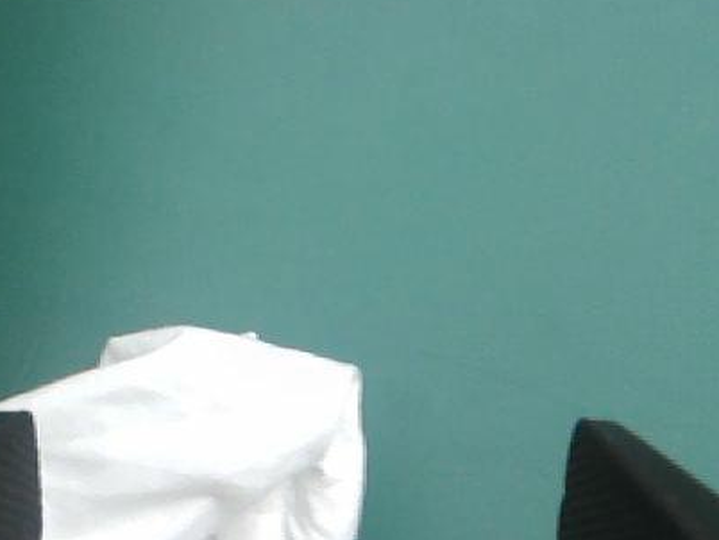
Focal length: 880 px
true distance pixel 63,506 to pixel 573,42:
216 mm
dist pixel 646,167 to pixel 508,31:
63 mm
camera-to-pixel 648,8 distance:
306 mm
